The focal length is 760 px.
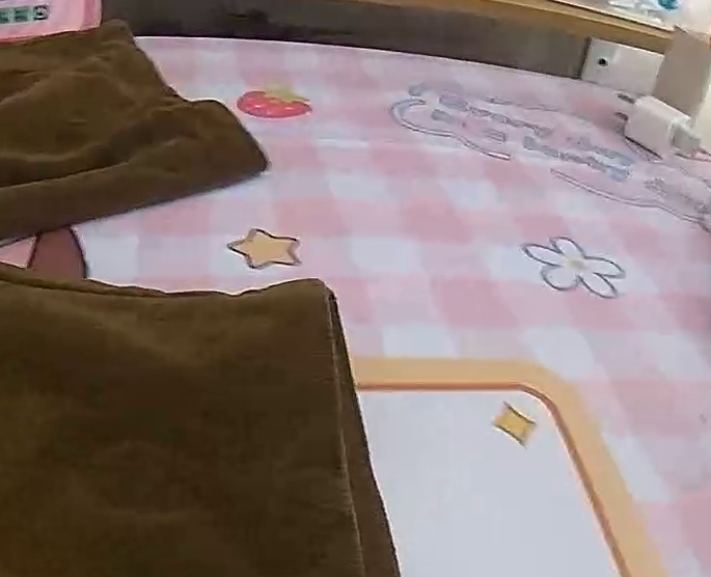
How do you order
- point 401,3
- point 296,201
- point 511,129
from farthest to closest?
point 401,3, point 511,129, point 296,201

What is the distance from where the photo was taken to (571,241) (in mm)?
326

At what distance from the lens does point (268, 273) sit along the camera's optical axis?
26.8cm

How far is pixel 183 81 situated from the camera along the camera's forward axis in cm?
40.3

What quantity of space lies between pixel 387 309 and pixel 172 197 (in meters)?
0.10

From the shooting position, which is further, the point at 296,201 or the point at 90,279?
the point at 296,201

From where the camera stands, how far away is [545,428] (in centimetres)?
22.9

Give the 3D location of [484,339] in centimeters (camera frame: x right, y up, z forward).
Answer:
(4.3, -1.6, 25.8)

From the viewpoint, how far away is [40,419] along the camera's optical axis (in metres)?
0.18

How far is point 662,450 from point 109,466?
16.7 cm

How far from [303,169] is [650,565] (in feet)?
0.71

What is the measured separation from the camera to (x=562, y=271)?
304 millimetres

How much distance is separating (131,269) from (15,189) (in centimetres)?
6.2

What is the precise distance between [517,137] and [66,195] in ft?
0.78

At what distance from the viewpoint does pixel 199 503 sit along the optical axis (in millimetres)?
156

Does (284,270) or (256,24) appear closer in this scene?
(284,270)

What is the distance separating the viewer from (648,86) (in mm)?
790

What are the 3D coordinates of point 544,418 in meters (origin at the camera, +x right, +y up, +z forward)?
(0.059, -0.038, 0.233)

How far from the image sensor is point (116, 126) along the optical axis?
1.062ft

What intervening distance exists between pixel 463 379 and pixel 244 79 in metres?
0.24

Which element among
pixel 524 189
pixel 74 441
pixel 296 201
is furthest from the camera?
pixel 524 189

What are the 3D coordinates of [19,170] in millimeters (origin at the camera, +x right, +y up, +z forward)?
(-131, 52, 287)

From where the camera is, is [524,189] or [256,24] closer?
[524,189]
